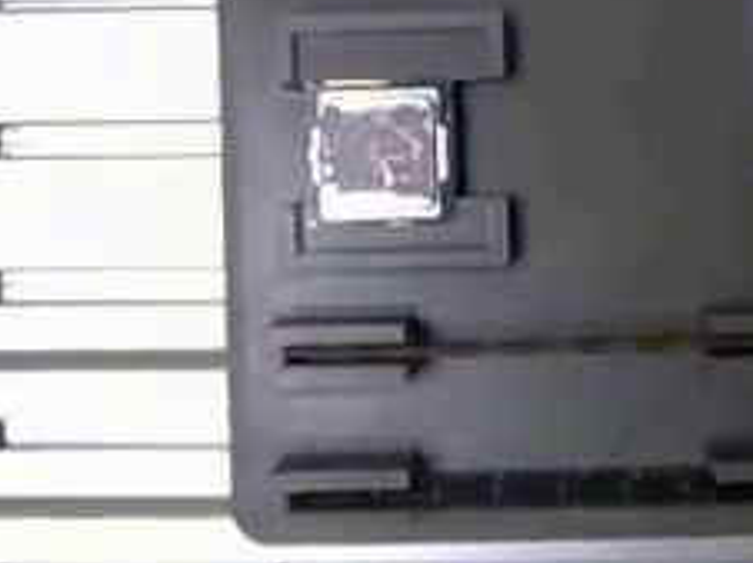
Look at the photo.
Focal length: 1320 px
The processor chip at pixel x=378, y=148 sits 13.0 inches from the camera.
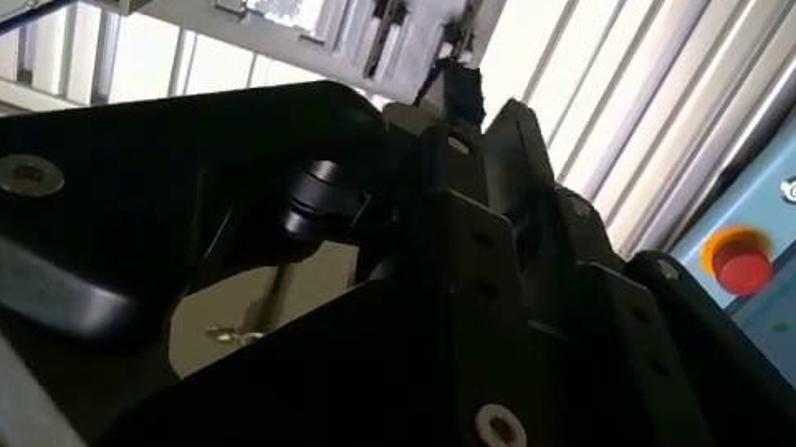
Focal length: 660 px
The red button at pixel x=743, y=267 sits 13.4 inches from the camera.
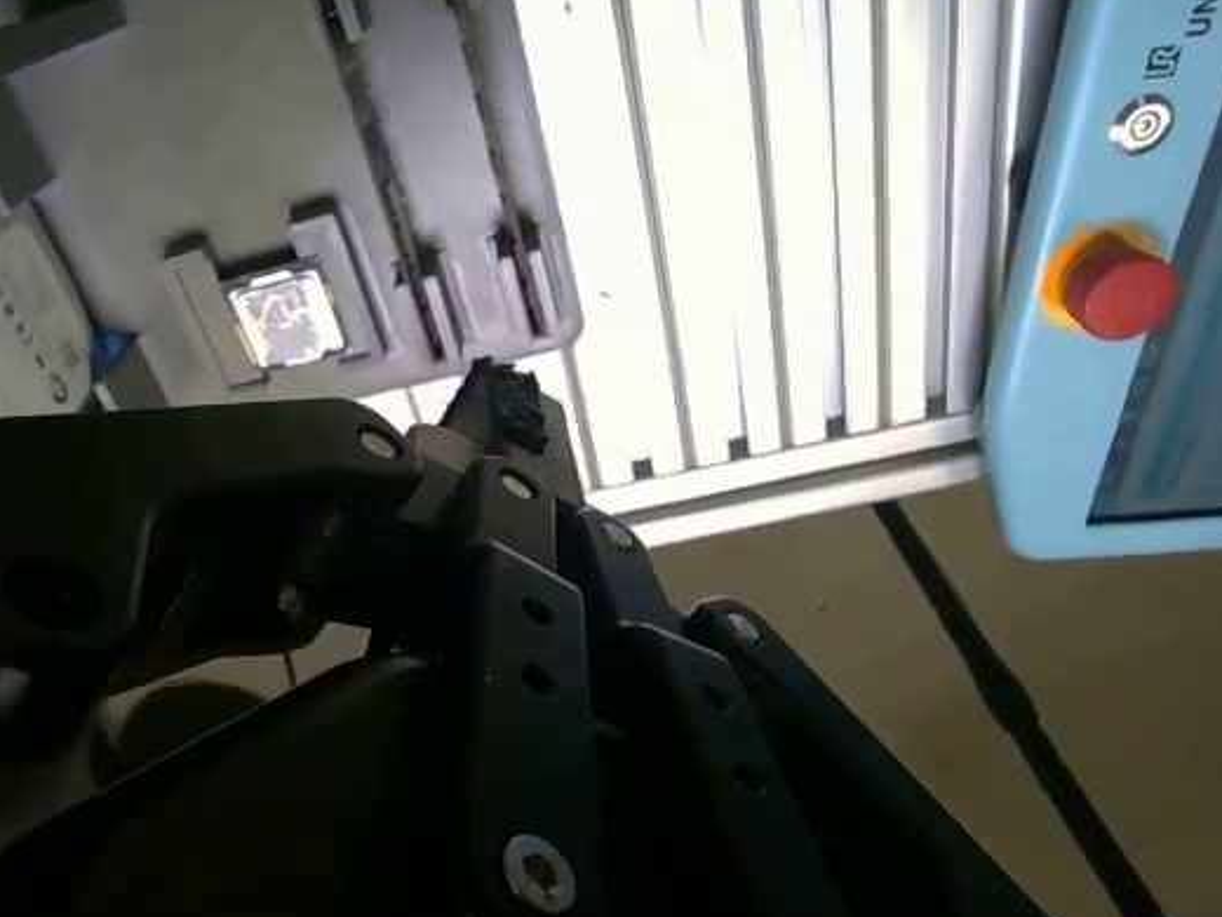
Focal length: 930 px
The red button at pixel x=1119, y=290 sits 11.4 inches from the camera.
